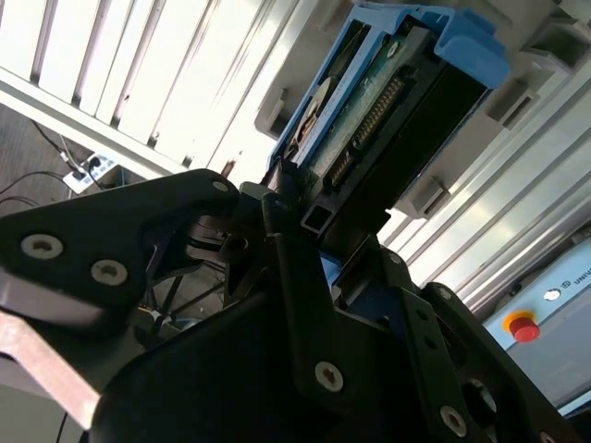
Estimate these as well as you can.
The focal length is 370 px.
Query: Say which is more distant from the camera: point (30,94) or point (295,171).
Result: point (30,94)
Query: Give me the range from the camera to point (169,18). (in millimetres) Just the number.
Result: 317
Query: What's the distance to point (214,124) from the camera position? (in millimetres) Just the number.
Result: 366
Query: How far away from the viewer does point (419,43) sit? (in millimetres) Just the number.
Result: 102
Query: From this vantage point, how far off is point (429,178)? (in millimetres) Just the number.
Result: 373
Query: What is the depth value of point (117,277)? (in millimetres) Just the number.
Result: 68
